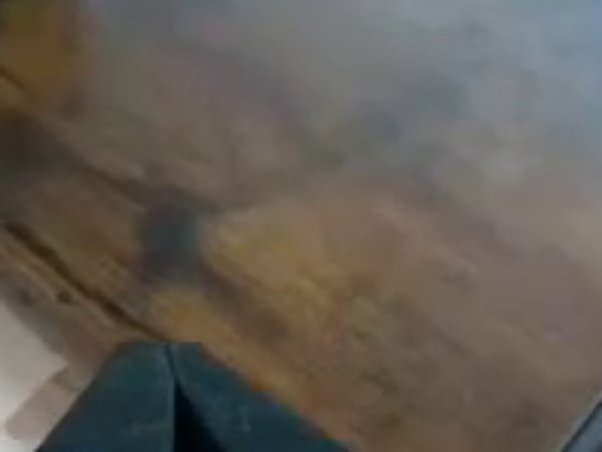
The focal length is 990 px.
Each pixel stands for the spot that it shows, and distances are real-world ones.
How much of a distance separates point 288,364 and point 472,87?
0.106 m

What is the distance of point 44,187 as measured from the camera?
0.878ft

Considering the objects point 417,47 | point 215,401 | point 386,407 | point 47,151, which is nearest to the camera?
point 215,401

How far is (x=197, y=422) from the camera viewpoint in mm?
84

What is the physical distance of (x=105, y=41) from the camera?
0.980 feet

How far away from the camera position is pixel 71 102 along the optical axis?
0.285 meters

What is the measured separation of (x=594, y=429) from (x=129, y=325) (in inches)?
4.37

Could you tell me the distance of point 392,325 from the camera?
0.258 metres

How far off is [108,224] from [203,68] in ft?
0.202

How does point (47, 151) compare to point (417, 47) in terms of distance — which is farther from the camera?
point (417, 47)

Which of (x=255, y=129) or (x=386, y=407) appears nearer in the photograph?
(x=386, y=407)

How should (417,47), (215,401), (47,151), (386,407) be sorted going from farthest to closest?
1. (417,47)
2. (47,151)
3. (386,407)
4. (215,401)

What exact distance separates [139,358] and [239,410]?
0.051 feet

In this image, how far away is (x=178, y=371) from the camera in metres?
0.095

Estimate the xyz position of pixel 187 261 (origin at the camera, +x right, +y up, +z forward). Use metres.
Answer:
(-0.030, -0.009, 0.260)

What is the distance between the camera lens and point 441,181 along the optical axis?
28.4cm

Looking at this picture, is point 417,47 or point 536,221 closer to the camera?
point 536,221

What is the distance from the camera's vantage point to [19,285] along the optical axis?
0.820ft

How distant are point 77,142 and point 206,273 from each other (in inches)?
2.20

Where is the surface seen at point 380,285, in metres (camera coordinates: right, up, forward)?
(0.019, -0.015, 0.263)

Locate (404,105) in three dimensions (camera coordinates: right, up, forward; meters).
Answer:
(0.028, 0.035, 0.297)

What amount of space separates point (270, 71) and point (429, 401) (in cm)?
10.8

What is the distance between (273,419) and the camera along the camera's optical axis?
0.085m
